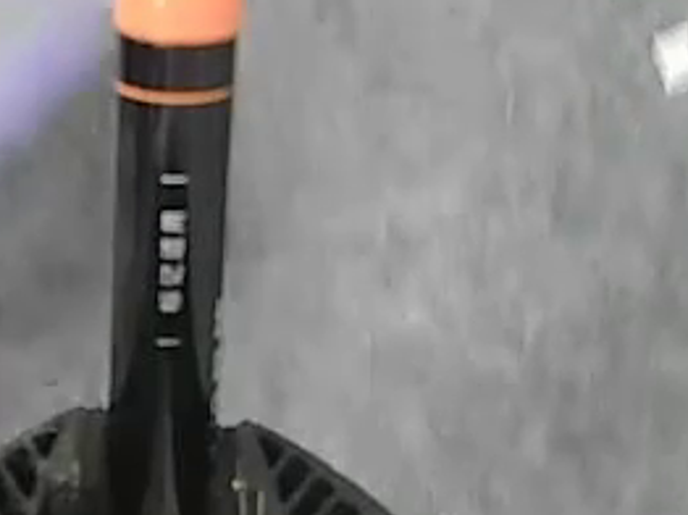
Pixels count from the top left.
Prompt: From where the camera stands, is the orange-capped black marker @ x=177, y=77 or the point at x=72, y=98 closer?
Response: the orange-capped black marker @ x=177, y=77

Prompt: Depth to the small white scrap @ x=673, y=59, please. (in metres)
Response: 0.355 m

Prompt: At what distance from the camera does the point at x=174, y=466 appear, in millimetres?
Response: 127 mm

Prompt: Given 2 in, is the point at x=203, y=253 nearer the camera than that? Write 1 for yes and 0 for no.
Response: 0

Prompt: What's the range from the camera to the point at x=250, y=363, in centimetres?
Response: 31.8 cm

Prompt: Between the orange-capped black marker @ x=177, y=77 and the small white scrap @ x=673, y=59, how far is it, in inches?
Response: 10.5 in

